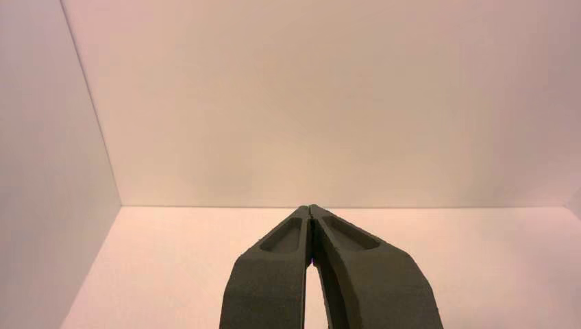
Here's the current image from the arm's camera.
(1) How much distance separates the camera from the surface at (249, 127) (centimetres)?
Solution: 57.3 centimetres, roughly.
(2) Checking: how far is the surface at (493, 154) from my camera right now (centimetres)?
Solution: I'd say 65.6 centimetres.
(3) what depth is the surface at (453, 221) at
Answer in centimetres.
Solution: It's about 69.4 centimetres away.
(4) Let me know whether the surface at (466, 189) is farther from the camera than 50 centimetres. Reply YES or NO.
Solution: YES
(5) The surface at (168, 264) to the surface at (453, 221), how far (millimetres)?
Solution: approx 631 millimetres
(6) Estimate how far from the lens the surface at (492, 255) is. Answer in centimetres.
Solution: Roughly 62.4 centimetres.
